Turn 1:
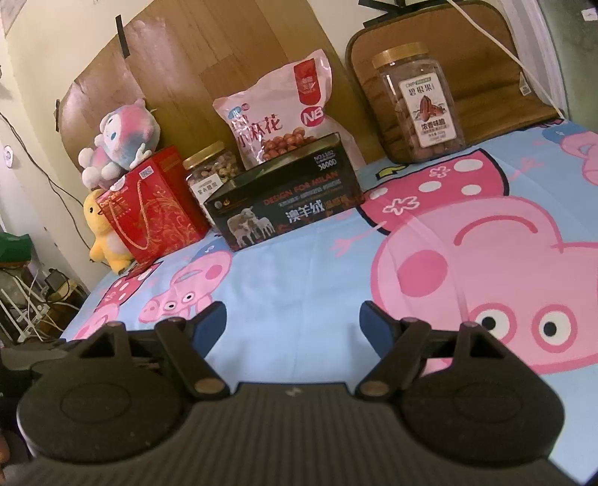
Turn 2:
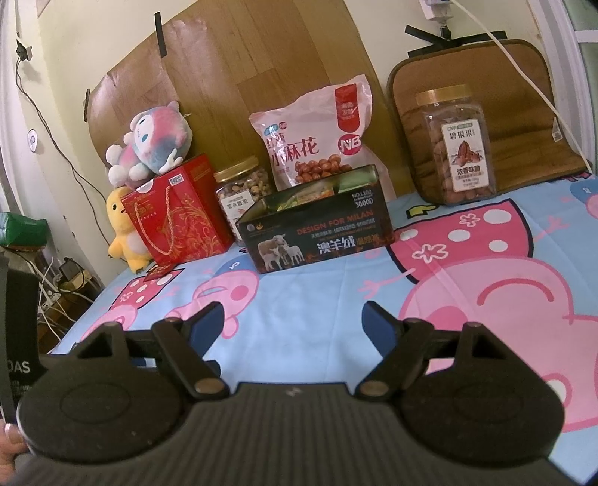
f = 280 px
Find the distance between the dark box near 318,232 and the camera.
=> Approx. 36.1 cm
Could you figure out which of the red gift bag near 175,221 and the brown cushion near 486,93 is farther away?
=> The red gift bag
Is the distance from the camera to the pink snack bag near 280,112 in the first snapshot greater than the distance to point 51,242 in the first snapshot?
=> No
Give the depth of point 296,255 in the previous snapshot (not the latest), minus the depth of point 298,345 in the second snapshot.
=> 5.6 cm
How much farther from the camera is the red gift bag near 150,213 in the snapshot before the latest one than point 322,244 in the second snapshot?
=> 15.5 cm
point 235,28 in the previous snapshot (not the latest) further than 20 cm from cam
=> Yes
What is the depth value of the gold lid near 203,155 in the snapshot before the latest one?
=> Approx. 46.9 cm
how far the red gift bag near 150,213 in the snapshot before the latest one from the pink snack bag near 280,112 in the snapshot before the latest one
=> Approx. 32.7 cm
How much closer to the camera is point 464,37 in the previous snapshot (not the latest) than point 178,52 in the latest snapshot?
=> 14.2 cm
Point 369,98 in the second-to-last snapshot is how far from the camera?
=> Approx. 46.5 cm
